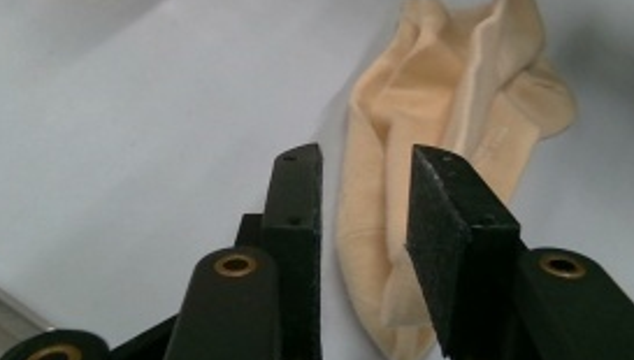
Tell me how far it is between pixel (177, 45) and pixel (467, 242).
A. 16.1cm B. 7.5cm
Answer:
A
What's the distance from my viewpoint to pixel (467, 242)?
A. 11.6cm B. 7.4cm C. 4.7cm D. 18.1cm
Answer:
B
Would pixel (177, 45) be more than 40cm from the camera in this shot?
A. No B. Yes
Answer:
A
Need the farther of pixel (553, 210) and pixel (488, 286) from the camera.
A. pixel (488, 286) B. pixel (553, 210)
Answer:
B
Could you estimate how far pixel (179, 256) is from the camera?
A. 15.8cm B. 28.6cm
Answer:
A
